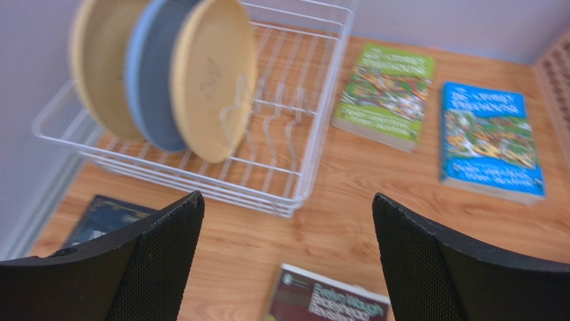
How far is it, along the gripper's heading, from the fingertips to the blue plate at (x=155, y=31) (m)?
Approx. 0.196 m

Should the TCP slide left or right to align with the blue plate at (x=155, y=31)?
Left

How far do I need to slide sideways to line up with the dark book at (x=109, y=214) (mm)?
Left by 228 mm

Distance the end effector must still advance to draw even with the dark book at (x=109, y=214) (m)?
Approx. 0.100 m

